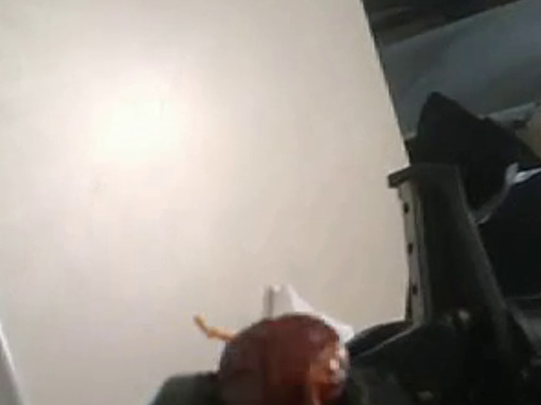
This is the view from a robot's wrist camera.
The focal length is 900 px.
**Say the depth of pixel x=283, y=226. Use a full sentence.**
The estimated depth of pixel x=283, y=226 from the camera is 62.3cm.

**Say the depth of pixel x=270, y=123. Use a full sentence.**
The estimated depth of pixel x=270, y=123 from the camera is 63.7cm.

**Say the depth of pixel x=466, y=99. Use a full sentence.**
The estimated depth of pixel x=466, y=99 from the camera is 206.8cm.

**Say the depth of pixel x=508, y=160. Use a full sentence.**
The estimated depth of pixel x=508, y=160 from the camera is 132.5cm.

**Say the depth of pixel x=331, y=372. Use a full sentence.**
The estimated depth of pixel x=331, y=372 from the camera is 11.0cm.

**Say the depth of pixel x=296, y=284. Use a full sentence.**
The estimated depth of pixel x=296, y=284 from the camera is 62.3cm.

